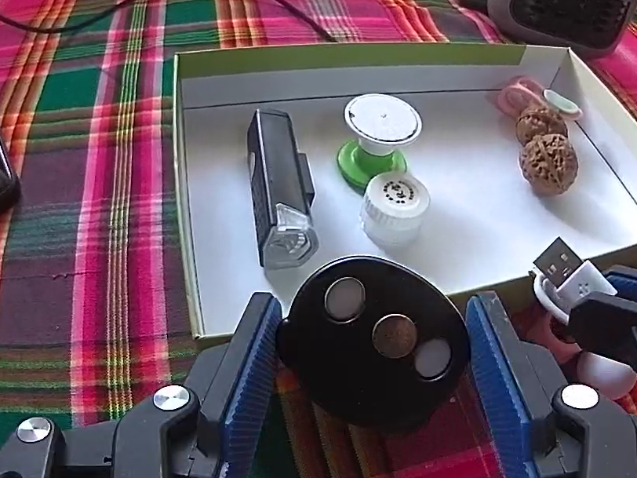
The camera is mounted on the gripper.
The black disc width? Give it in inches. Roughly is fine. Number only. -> 2
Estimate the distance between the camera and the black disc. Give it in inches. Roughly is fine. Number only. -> 4
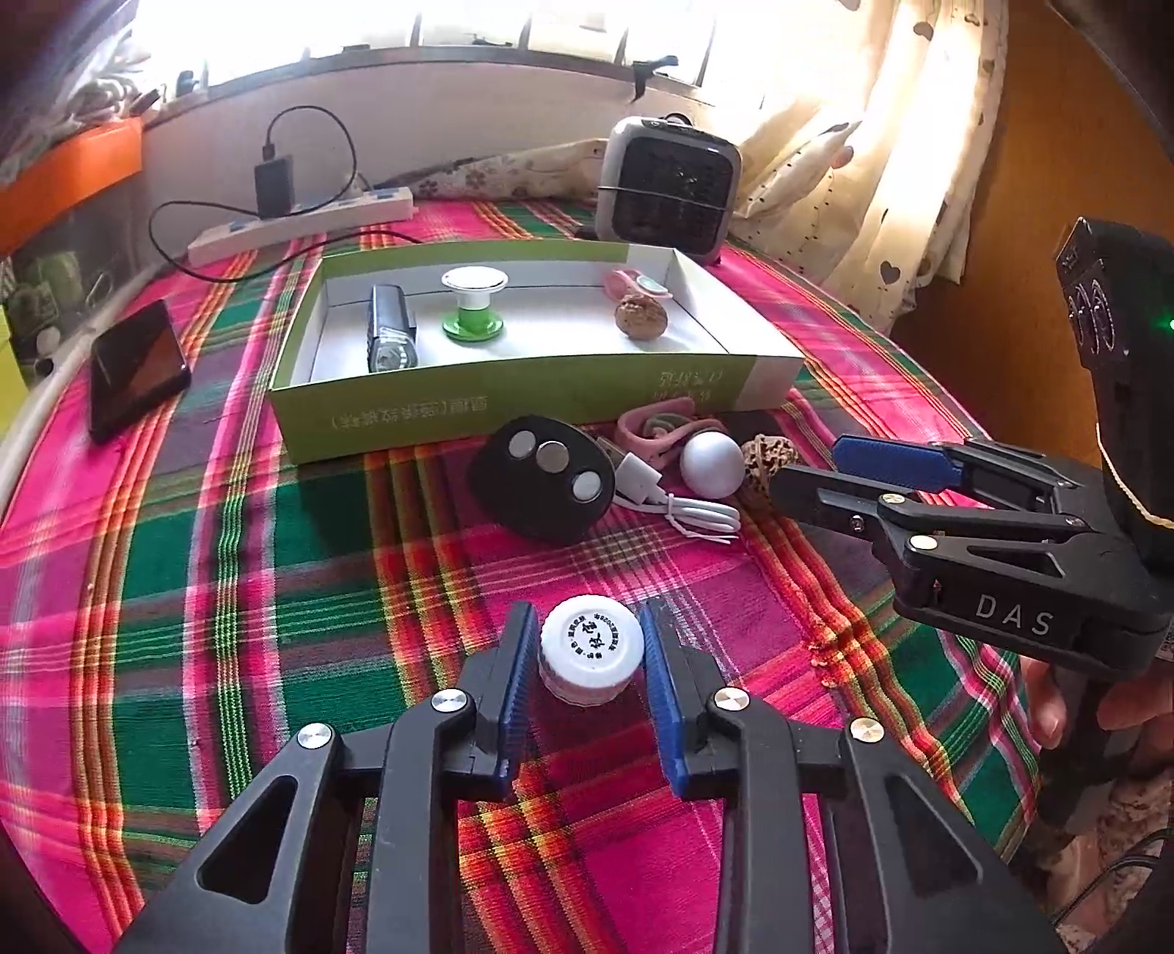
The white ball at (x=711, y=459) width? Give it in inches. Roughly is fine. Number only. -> 1
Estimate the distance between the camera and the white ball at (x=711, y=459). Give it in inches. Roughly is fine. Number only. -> 7
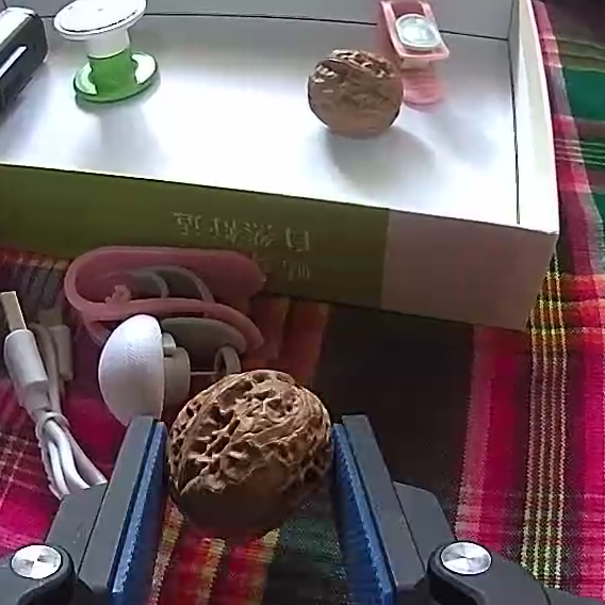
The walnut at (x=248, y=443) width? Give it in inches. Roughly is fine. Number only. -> 1
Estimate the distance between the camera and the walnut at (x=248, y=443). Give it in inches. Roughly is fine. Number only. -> 4
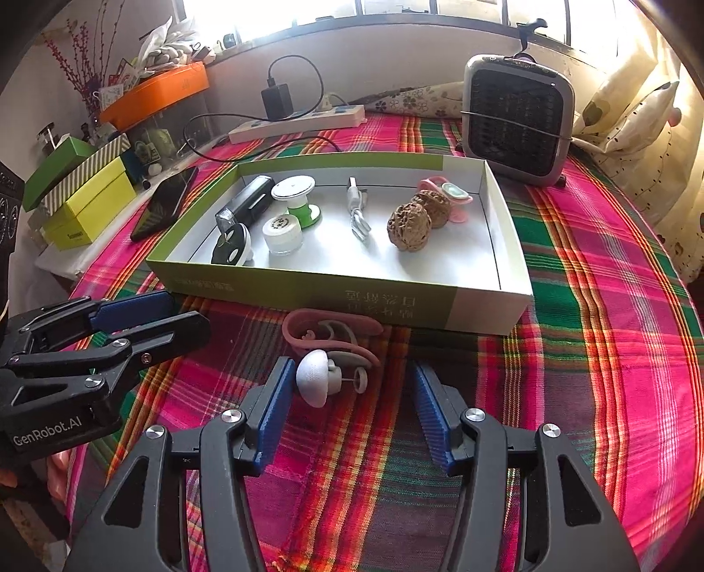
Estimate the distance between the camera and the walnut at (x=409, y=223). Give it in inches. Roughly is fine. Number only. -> 6
